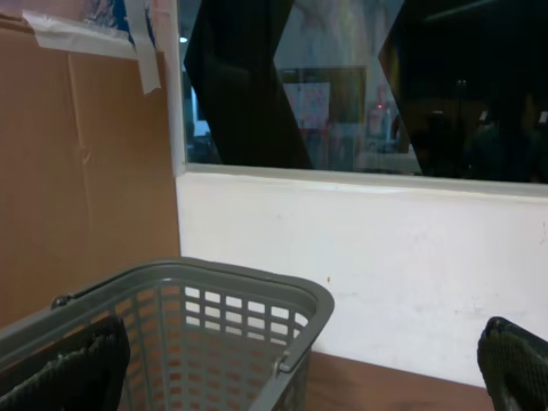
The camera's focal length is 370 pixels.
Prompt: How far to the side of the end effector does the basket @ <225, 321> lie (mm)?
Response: 104 mm to the left

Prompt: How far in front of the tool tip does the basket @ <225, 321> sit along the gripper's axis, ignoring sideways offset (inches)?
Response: about 12.6 in

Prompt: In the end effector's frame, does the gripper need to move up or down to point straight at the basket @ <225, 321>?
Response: down

